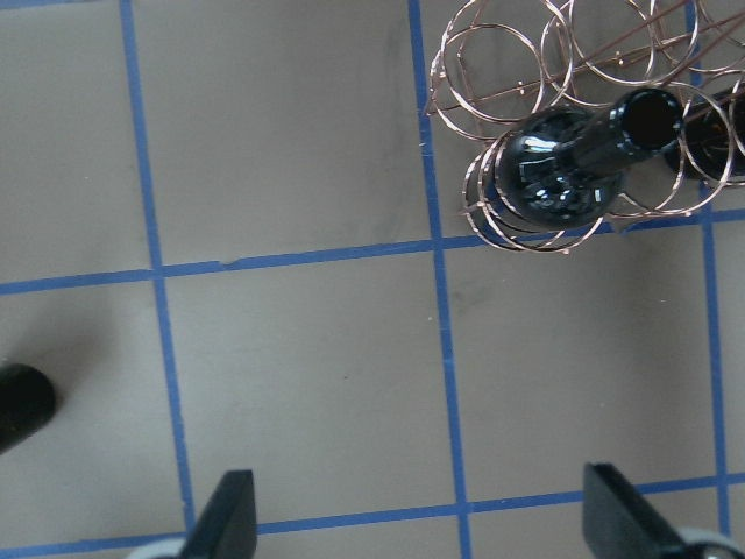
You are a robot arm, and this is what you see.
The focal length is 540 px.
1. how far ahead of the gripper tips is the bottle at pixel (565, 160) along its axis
5.2 in
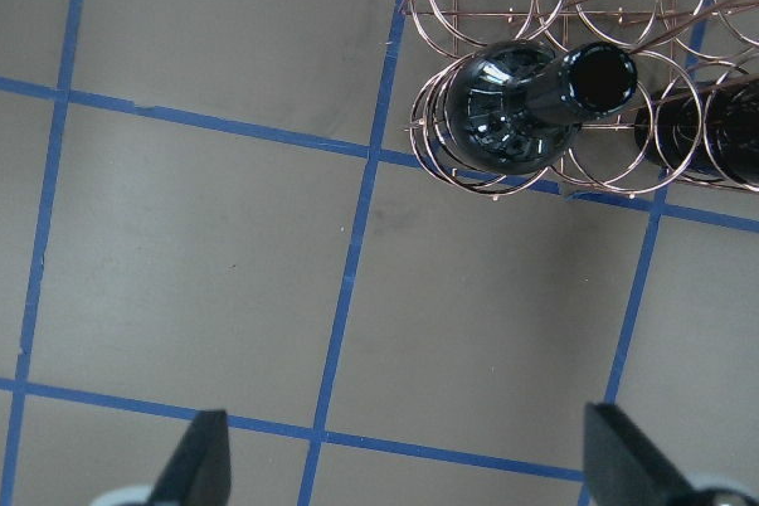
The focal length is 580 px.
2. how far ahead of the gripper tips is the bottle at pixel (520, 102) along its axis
4.7 in
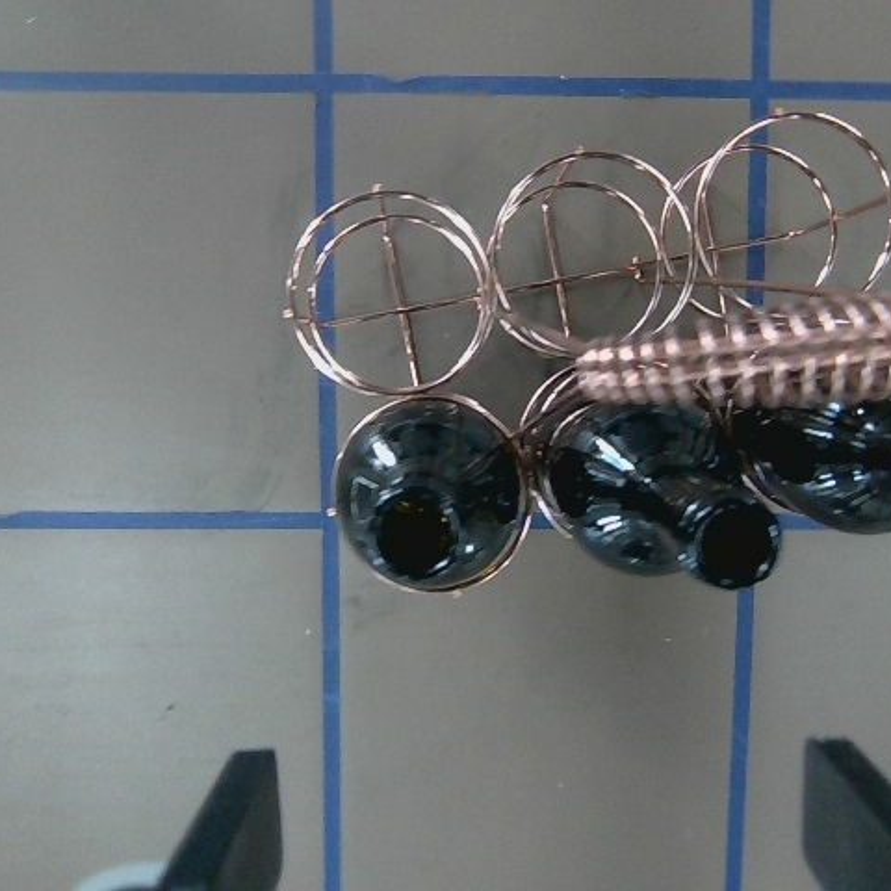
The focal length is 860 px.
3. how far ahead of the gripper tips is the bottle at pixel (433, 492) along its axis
2.8 in
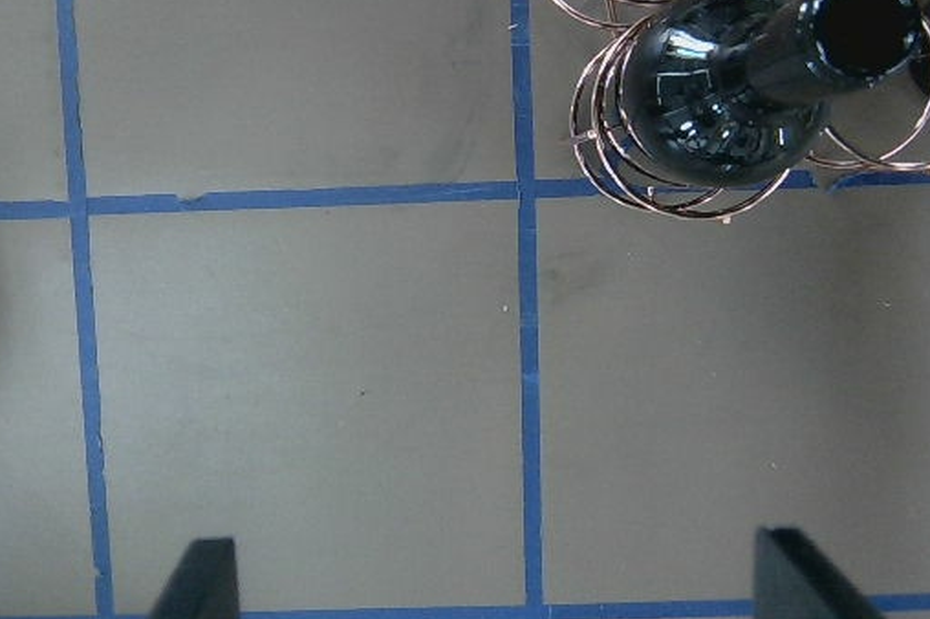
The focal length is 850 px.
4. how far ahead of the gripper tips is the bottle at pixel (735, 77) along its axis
4.4 in
